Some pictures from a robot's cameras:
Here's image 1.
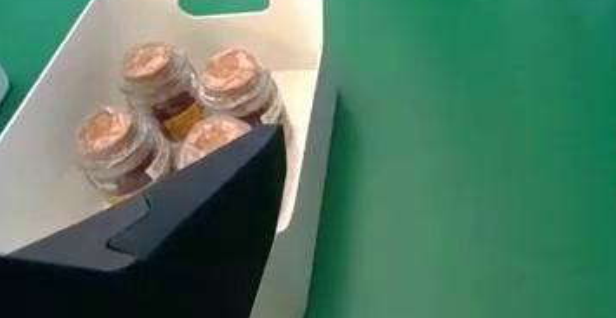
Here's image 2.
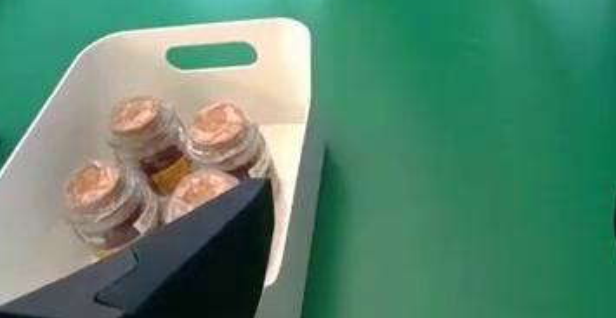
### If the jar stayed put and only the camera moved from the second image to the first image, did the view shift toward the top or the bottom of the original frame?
the bottom

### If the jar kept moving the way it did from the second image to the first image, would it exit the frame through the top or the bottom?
the top

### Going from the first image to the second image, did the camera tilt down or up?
up

